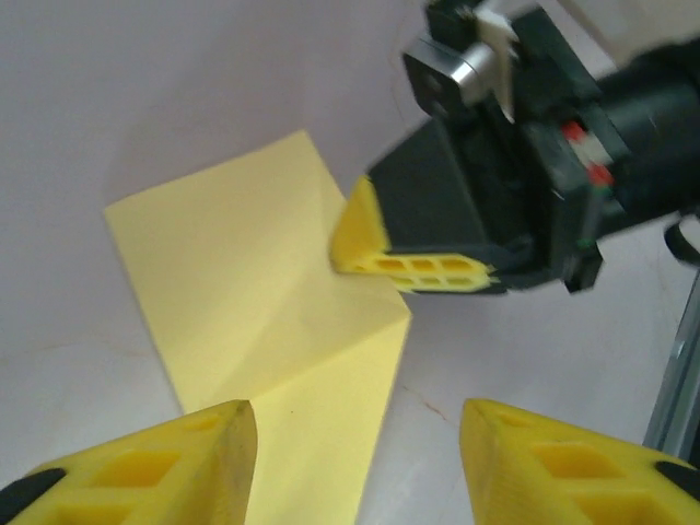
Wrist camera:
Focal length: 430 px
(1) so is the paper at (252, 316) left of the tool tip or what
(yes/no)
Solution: Yes.
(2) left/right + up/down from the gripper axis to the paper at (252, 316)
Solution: 4.3 cm left / 2.7 cm down.
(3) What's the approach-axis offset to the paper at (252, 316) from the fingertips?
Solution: 8.3 cm.
